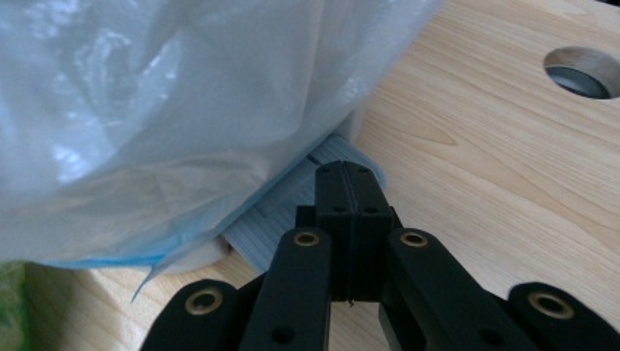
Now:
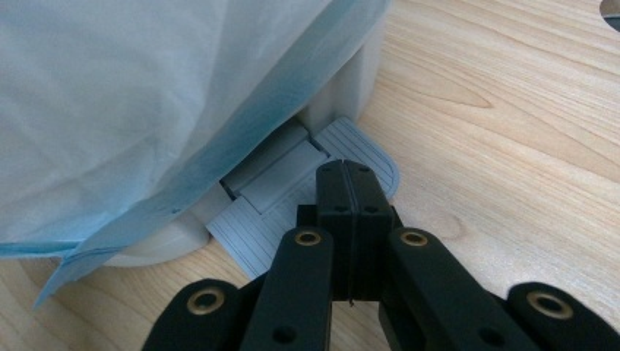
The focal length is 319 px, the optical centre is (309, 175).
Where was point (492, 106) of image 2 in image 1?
[455, 143]
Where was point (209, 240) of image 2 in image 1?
[229, 251]
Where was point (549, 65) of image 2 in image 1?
[501, 109]
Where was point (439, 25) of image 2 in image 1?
[416, 71]
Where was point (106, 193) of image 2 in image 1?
[184, 226]
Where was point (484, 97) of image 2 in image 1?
[450, 135]
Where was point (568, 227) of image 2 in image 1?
[508, 243]
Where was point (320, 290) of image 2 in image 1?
on the gripper
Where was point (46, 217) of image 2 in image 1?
[145, 241]
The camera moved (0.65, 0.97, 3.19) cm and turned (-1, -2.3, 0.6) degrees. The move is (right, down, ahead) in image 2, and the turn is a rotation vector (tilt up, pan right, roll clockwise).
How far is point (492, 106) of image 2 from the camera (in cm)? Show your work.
Same point in image 1: (455, 143)
Lens distortion: small
Without the rotation = (455, 143) rotated by (1, 2.3, -0.6) degrees = (471, 135)
Shift in y = 135 - 106 = 29 px
Pixels from centre = 135 - 175 = -40 px
Depth = (focal length * move down - pixels from centre * move ahead) / shift = (319 * 0.97 - (-40) * 3.19) / 29 = (309.43 - (-127.6)) / 29 = 437.03 / 29 = 15.1 cm
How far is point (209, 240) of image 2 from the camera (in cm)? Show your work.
Same point in image 1: (229, 251)
Lens distortion: small
Without the rotation = (229, 251) rotated by (1, 2.3, -0.6) degrees = (244, 245)
Shift in x = 244 - 209 = 35 px
Pixels from centre = 244 - 309 = -65 px
Depth = (focal length * move right - pixels from centre * move ahead) / shift = (319 * 0.65 - (-65) * 3.19) / 35 = (207.35 - (-207.35)) / 35 = 414.7 / 35 = 11.8 cm
